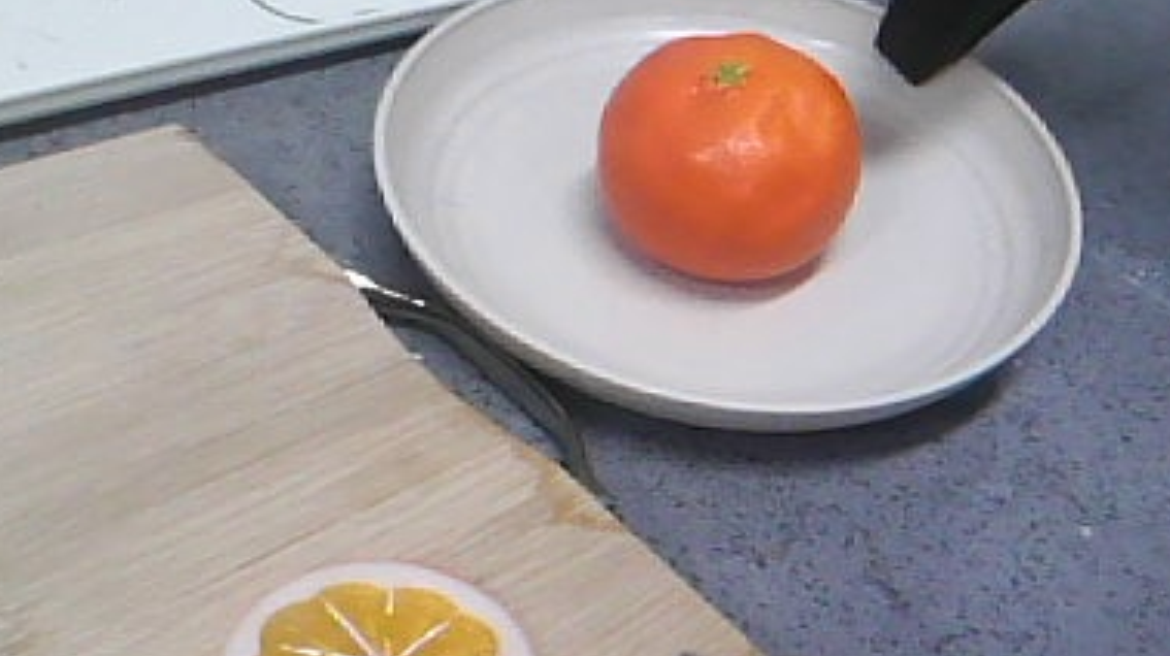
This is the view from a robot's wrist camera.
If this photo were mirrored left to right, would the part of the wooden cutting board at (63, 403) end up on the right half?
Yes
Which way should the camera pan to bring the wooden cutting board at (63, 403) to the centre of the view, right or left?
Left
